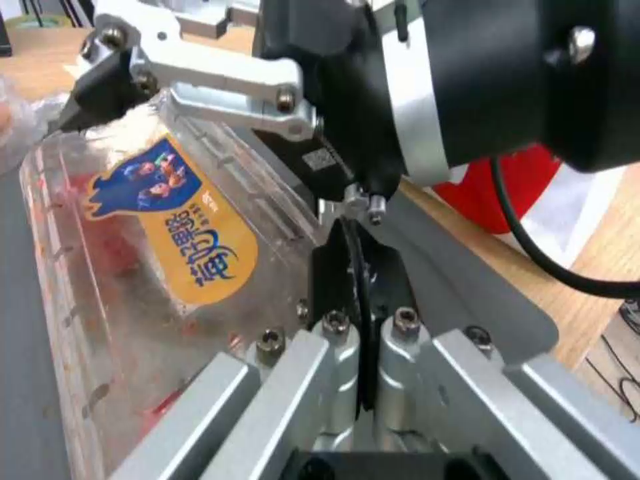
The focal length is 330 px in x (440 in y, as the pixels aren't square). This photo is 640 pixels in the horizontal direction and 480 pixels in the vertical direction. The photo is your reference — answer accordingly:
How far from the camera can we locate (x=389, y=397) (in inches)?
3.66

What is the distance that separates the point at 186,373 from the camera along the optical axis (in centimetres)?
15.1

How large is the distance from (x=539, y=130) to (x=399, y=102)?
4.5 cm

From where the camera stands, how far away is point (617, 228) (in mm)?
276

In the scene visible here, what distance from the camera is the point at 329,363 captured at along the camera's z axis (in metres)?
0.08

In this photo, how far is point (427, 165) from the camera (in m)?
0.12

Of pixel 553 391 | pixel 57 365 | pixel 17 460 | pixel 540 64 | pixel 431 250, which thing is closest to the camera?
pixel 553 391

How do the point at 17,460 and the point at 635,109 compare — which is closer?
the point at 635,109

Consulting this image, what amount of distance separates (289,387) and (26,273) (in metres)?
0.19

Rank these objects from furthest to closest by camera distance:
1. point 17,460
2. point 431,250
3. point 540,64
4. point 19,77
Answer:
point 19,77
point 431,250
point 17,460
point 540,64

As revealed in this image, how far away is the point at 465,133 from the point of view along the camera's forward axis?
107 millimetres

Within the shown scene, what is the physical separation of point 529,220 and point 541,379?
186 mm

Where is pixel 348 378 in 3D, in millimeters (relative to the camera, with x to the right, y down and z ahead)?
(9, 29, 91)

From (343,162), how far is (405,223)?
0.13 meters

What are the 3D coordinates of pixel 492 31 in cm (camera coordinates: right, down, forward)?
(5.1, -4.6, 9.3)

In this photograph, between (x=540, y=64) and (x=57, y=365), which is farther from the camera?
(x=57, y=365)

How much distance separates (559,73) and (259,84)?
0.281ft

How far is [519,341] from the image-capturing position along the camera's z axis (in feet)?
0.61

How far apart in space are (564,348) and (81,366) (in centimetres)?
25.8

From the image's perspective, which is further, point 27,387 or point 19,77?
point 19,77

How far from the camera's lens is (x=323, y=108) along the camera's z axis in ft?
0.37

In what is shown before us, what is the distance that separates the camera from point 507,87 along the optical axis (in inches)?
3.81

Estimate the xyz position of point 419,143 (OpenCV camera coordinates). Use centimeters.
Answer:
(3.5, -2.5, 11.1)
